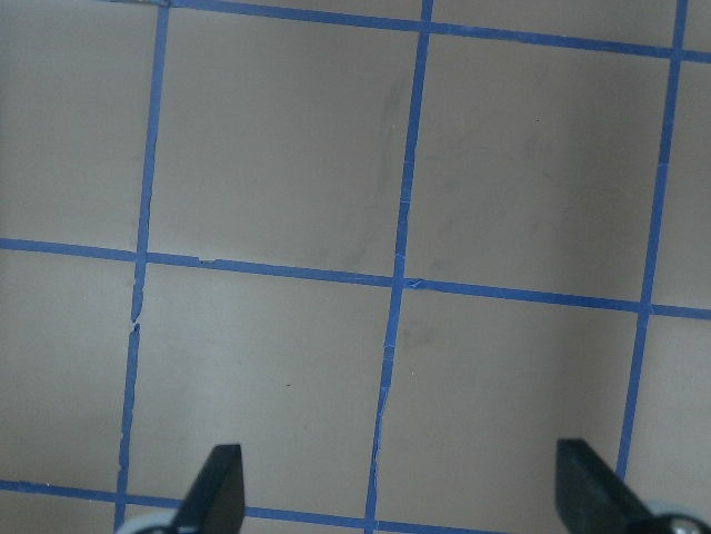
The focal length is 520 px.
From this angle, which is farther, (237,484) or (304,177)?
(304,177)

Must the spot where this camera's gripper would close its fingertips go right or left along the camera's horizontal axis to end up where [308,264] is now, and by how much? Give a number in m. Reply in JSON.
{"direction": "left", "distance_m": 0.058}

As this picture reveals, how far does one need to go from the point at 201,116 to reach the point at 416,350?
29.7 cm

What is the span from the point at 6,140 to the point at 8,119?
2.0cm

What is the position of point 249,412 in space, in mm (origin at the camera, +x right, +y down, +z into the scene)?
(-103, 137, 494)

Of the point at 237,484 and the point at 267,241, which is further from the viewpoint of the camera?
the point at 267,241

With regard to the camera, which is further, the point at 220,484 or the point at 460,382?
the point at 460,382

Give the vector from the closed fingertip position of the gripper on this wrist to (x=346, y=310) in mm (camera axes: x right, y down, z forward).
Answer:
(-23, -18, 328)

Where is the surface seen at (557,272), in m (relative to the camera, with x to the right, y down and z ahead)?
(0.188, 0.003, 0.485)

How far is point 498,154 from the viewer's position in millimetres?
479

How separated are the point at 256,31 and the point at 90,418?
397mm

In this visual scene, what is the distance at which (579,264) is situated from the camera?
485mm

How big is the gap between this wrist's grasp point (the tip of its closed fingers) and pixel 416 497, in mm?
378

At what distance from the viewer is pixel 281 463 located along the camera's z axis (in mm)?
497

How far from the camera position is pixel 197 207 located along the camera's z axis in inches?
18.99

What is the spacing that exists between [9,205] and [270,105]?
263 millimetres

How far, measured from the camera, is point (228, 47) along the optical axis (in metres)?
0.473

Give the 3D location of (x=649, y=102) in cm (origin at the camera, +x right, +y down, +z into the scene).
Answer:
(27.0, -15.3, 47.5)

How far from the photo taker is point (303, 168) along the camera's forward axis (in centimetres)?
48.0

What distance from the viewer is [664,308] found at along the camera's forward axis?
48.7 centimetres

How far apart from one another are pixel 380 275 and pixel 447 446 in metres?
0.177

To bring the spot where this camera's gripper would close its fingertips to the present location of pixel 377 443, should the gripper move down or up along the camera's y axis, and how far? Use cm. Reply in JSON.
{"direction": "down", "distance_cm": 11.0}

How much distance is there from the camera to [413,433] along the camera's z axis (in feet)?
1.624

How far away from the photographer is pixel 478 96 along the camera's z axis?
475mm

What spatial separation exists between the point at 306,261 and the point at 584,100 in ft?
0.977
